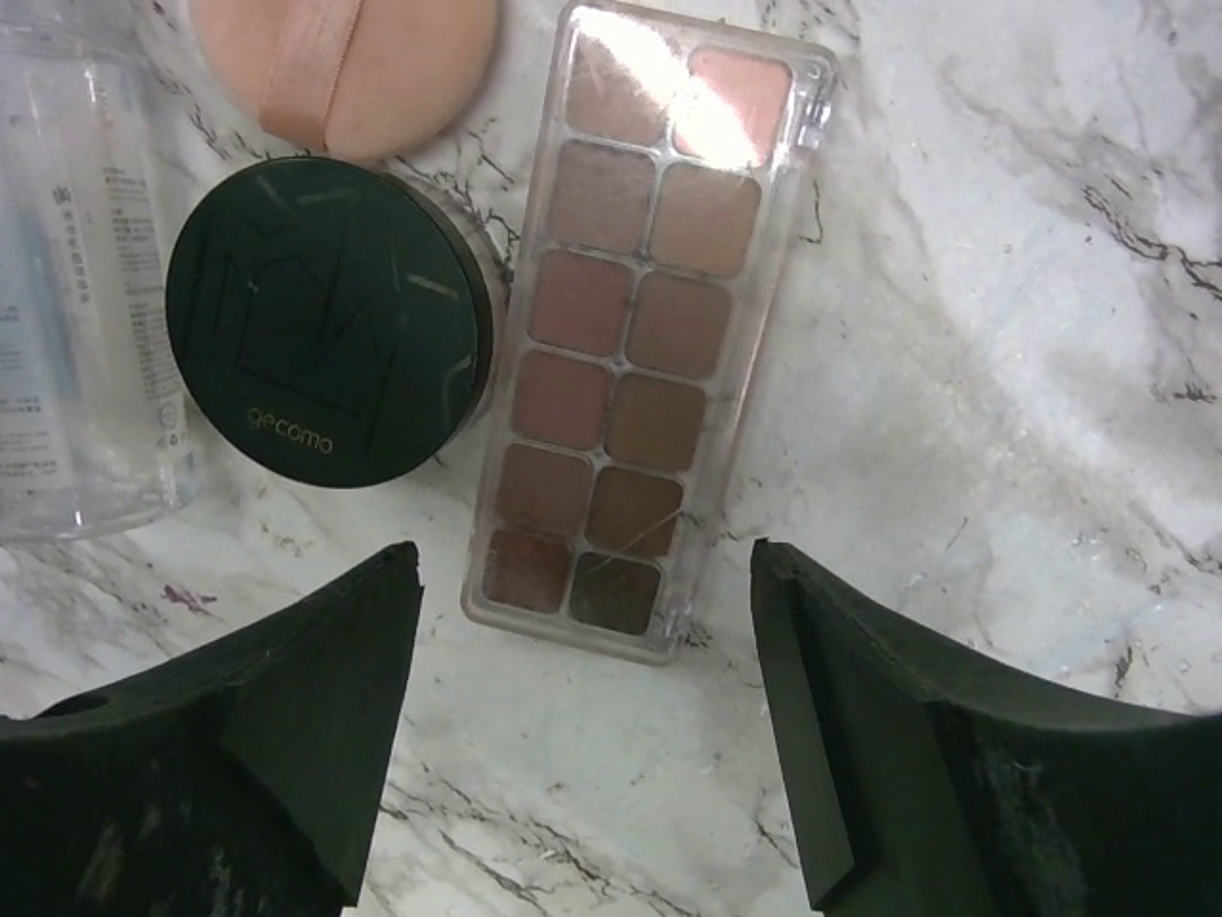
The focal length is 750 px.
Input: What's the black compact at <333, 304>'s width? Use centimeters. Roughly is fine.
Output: 6 centimeters.
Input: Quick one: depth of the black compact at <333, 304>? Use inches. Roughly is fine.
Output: 5 inches.
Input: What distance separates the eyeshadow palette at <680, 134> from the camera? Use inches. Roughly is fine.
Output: 6 inches.
